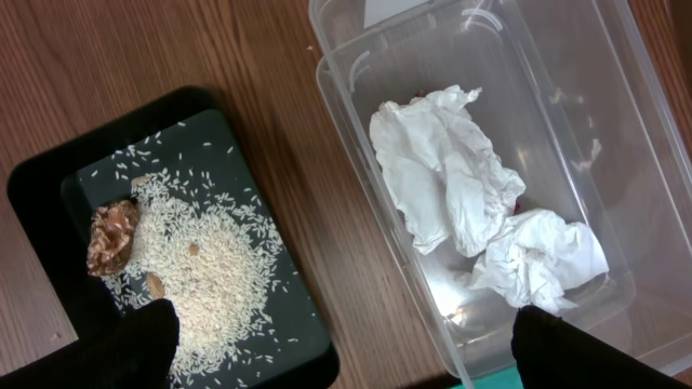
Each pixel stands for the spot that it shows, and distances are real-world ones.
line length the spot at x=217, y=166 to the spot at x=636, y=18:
0.41 meters
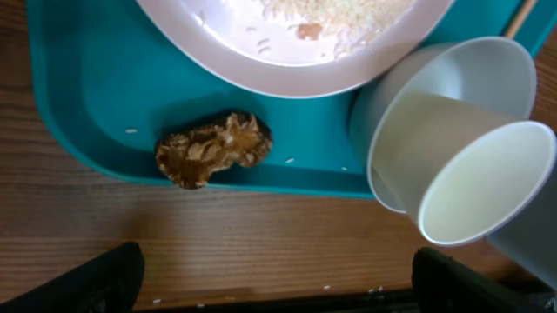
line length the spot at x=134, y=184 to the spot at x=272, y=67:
0.11 meters
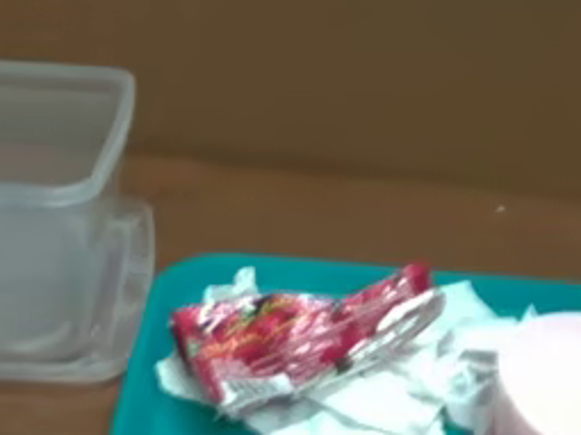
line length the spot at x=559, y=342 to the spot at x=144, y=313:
0.20 meters
